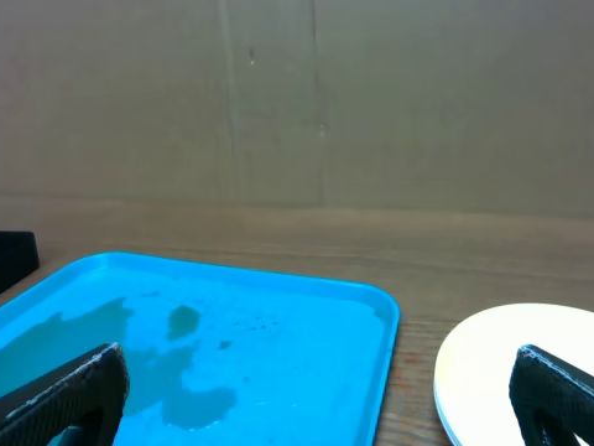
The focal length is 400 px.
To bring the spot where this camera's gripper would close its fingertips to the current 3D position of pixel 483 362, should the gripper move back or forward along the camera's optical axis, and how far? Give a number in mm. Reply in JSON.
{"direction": "forward", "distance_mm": 213}

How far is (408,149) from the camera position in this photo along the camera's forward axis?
1.917ft

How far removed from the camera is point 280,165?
65.9 centimetres

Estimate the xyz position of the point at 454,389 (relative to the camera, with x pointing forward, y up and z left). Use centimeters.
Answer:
(28.1, -11.9, -11.3)

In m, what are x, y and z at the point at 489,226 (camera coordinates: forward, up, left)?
(0.544, -0.004, -0.268)

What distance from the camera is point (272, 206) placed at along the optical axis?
0.681m

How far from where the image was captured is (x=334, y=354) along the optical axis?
351mm

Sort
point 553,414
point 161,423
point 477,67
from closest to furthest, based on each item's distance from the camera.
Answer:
point 553,414
point 161,423
point 477,67

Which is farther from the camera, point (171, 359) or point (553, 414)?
point (171, 359)

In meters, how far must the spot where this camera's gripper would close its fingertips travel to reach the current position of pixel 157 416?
0.267

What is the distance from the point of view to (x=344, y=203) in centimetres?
65.0

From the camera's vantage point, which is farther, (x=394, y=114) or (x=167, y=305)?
(x=394, y=114)

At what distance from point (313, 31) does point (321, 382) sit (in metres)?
0.464

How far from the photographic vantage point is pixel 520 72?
0.502 meters

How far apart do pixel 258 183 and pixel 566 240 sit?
1.507 ft

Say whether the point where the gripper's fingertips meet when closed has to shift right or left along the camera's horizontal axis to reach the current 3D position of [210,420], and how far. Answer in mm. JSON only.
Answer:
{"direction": "left", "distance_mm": 68}

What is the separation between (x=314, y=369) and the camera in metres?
0.337

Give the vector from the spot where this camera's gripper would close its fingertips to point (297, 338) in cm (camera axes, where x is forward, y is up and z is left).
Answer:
(27.9, -7.3, 0.3)

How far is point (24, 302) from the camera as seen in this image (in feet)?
1.503

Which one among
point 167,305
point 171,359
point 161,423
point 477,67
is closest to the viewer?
point 161,423

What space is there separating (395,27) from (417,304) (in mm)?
365

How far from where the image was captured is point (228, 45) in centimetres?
60.6

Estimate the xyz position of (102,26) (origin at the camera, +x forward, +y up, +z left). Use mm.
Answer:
(659, 317, 314)

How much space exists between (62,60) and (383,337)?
0.706m

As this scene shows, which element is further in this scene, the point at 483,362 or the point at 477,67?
the point at 477,67

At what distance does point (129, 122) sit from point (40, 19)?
0.216 m

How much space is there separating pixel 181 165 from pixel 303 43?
0.300m
